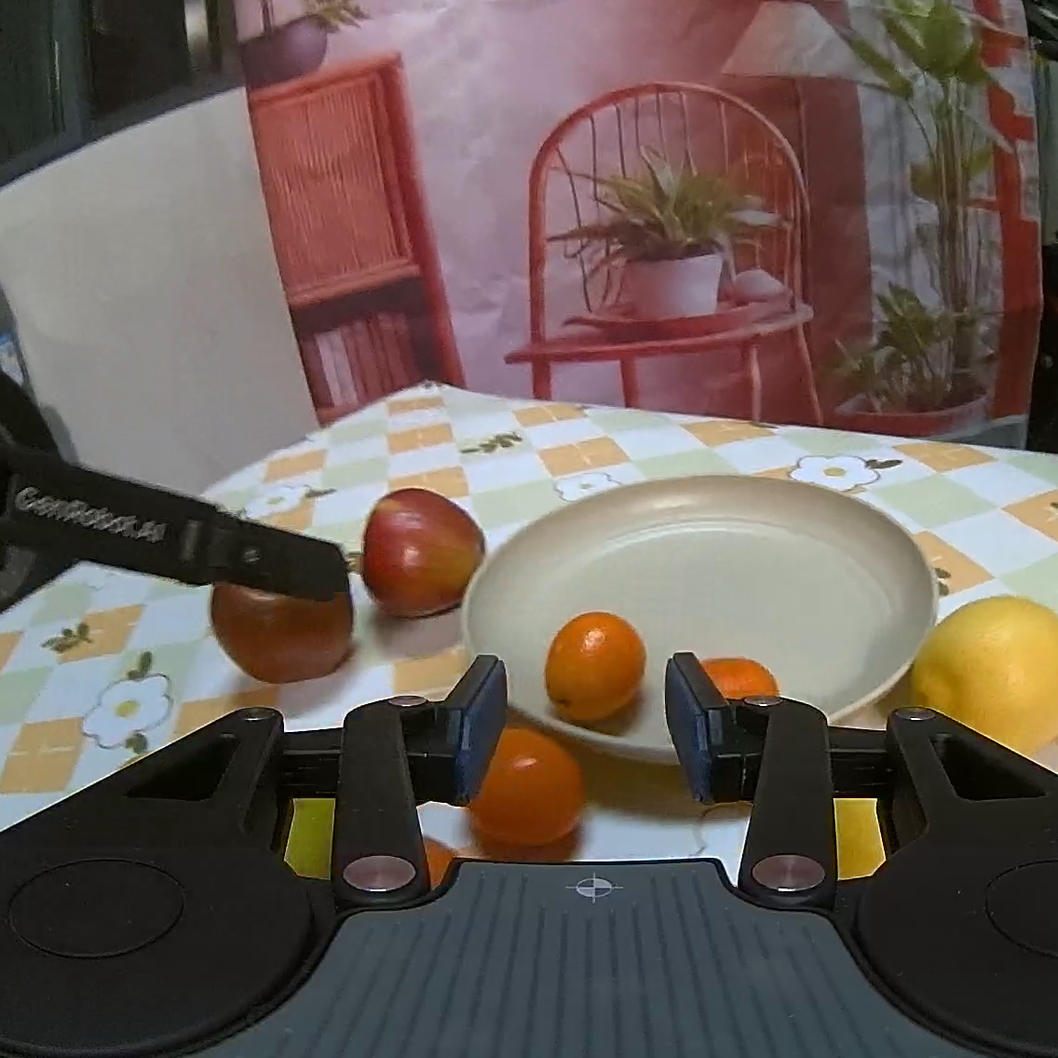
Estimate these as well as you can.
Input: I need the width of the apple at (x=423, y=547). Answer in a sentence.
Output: I'd estimate 2.1 inches.
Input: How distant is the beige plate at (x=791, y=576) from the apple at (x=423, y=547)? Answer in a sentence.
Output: It's about 6.6 inches.
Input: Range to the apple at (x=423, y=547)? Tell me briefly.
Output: Roughly 11.9 inches from the viewpoint.
